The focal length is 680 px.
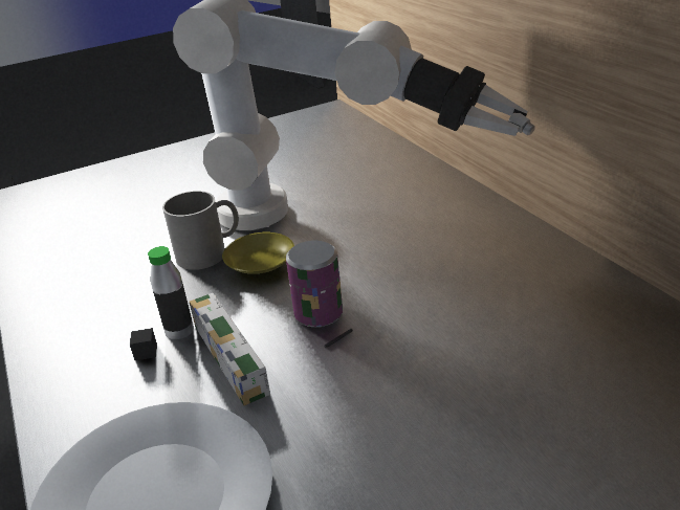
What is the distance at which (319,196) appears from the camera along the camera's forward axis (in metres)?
1.349

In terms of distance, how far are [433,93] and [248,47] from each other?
0.304m

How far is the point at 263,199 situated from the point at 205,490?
621 mm

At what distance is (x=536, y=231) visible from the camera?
1.175 meters

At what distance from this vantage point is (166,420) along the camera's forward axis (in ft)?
2.785

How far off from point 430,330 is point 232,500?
1.232ft

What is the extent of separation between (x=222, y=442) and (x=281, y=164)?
0.792m

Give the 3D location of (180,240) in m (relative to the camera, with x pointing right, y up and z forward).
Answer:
(-0.265, 0.025, 1.131)

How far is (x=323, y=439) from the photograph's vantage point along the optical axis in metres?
0.821

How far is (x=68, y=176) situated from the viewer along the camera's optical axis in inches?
60.08

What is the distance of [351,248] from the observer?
1177mm

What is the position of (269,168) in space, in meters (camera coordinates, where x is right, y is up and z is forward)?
(-0.152, 0.189, 1.477)

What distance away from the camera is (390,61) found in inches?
41.98

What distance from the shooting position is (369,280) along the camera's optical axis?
109.4 cm

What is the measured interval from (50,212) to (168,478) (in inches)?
31.42

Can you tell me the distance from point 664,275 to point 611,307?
9.3 centimetres

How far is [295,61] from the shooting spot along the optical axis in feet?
3.622

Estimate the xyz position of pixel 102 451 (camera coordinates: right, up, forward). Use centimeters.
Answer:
(-28.8, -23.8, 81.5)
